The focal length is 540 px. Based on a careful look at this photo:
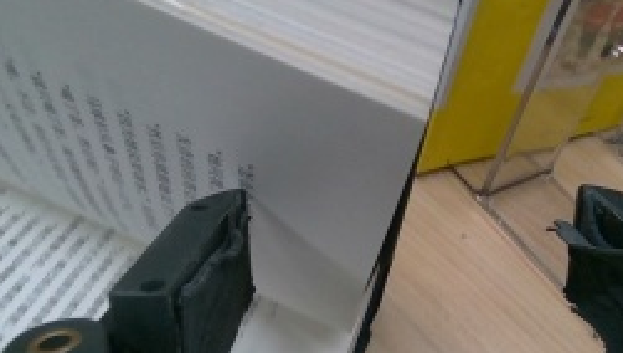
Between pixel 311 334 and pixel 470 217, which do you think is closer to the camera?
pixel 311 334

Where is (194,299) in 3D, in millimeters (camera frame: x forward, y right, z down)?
(70, -15, 16)

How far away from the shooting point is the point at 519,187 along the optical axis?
0.840 feet

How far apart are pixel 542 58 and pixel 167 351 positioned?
17.8cm

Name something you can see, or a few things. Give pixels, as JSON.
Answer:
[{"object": "raised page block", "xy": [150, 98]}]

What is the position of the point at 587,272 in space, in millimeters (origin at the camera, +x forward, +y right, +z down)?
(83, 45, 15)

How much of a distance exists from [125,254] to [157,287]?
114 millimetres

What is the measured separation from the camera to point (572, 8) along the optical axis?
18.3 centimetres

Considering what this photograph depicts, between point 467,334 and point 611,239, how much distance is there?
130mm

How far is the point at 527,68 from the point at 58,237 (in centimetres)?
19.3

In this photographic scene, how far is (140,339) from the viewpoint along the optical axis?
0.067 meters

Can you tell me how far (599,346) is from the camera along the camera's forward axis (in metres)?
0.200

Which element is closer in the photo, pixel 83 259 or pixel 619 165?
pixel 83 259

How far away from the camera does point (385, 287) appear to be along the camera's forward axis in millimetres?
214

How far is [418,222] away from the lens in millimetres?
239

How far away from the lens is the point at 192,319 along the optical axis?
0.069 metres

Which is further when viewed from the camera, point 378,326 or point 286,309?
point 378,326

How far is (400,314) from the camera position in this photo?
205 millimetres
